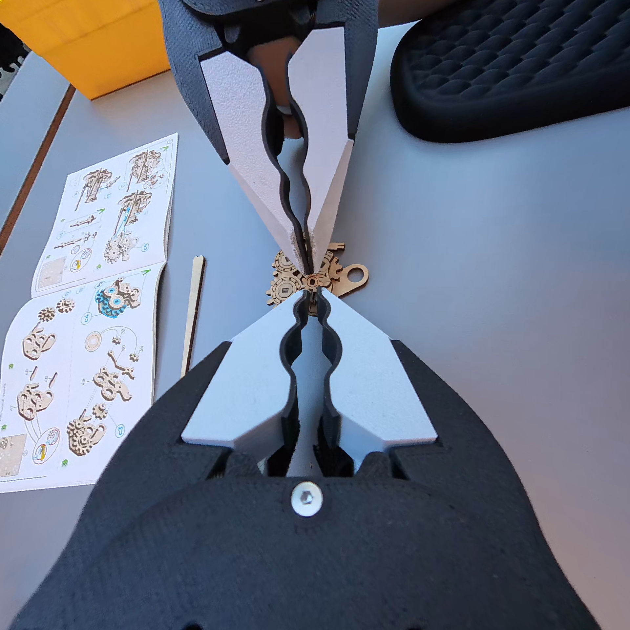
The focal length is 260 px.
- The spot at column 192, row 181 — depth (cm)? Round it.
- Roughly 24 cm
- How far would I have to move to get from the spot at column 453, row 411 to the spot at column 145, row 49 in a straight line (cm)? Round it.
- Roughly 45 cm
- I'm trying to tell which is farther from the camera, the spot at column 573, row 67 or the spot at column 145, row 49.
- The spot at column 145, row 49
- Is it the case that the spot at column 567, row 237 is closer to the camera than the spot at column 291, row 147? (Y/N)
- Y
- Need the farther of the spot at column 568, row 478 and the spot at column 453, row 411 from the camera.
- The spot at column 568, row 478
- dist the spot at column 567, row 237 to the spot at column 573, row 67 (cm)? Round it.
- Roughly 10 cm
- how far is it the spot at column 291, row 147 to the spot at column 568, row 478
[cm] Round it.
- Roughly 27 cm
